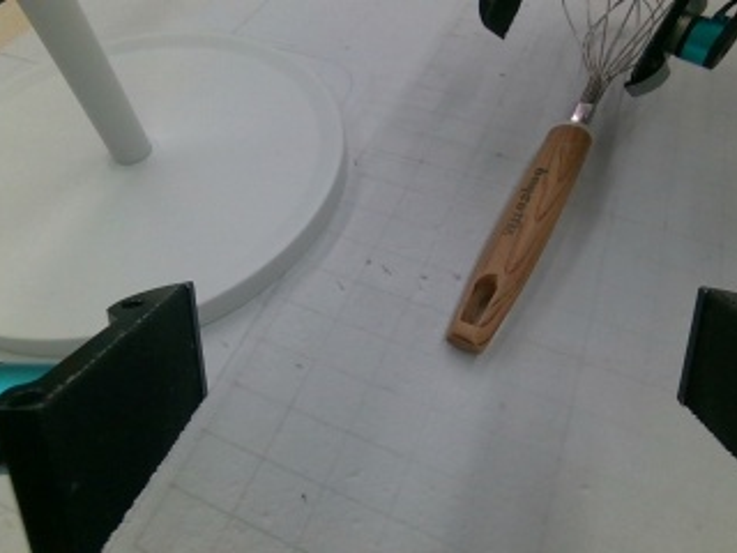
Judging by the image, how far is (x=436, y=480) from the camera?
16.8 cm

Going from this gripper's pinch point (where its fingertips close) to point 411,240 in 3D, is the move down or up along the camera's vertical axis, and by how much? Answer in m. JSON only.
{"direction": "up", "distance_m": 0.024}

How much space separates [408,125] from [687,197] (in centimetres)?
14.5

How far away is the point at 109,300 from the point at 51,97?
15.0cm

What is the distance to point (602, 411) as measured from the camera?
7.00 inches

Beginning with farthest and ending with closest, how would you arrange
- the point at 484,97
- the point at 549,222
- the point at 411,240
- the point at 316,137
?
the point at 484,97 → the point at 316,137 → the point at 411,240 → the point at 549,222

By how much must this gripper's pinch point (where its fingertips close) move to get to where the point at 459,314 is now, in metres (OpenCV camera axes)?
(0.020, 0.007, 0.078)

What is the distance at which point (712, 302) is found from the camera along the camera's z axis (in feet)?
0.285

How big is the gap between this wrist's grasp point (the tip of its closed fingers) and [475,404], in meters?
0.084

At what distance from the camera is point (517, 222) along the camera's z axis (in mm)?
204

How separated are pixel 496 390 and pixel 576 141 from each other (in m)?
0.121

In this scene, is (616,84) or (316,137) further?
(616,84)

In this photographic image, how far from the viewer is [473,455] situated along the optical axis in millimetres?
172

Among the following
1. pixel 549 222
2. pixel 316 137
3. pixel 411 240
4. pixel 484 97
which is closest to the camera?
pixel 549 222

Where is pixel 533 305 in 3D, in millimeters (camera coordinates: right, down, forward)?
(69, 12, 204)

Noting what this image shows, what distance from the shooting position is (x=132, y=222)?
22.7 cm

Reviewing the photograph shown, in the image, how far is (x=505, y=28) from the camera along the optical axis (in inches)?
8.73

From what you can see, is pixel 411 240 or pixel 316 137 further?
pixel 316 137

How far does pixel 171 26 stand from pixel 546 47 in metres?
0.248

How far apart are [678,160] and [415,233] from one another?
14.5 cm

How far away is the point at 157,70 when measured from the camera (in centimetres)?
29.2

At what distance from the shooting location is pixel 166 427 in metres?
0.085

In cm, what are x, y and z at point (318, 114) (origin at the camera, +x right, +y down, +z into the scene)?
(-2.6, -8.5, 26.4)

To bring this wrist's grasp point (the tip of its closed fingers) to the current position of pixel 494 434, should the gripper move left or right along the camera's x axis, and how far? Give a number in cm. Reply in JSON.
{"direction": "right", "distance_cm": 3.0}

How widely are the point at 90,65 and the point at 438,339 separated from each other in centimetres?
18.1

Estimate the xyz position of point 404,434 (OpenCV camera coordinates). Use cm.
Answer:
(1.3, 5.6, 17.8)
